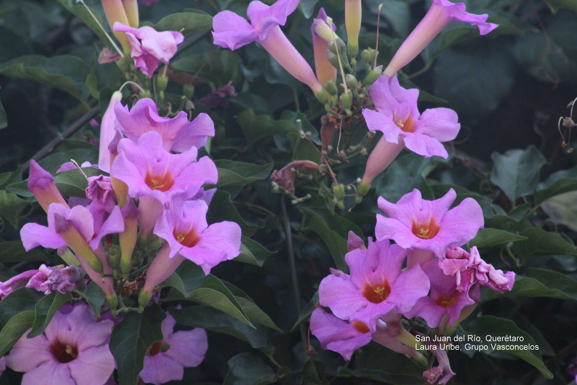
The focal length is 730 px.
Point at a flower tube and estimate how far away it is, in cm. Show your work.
Location: (322, 48)
Opposite edges: (319, 9), (325, 82)
Size in pixels = sqrt((325 - 319)**2 + (82 - 9)**2) = 73 px
Real size ~ 4.9 cm
Distance from the camera = focal length * real size / size in pixels = 730 * 4.9 / 73 = 49.0 cm
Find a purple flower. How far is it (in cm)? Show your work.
Location: (428, 222)
Opposite edges: (377, 222), (483, 222)
Size in pixels = 483 - 377 = 106 px
Real size ~ 6.2 cm
Distance from the camera = focal length * real size / size in pixels = 730 * 6.2 / 106 = 42.7 cm
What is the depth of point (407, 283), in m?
0.417
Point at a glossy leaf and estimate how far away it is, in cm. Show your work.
Location: (505, 330)
Opposite edges: (475, 319), (552, 373)
Size in pixels = sqrt((552 - 475)**2 + (373 - 319)**2) = 94 px
Real size ~ 6.0 cm
Distance from the camera = focal length * real size / size in pixels = 730 * 6.0 / 94 = 46.6 cm
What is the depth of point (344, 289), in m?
0.426
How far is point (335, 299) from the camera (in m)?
0.424
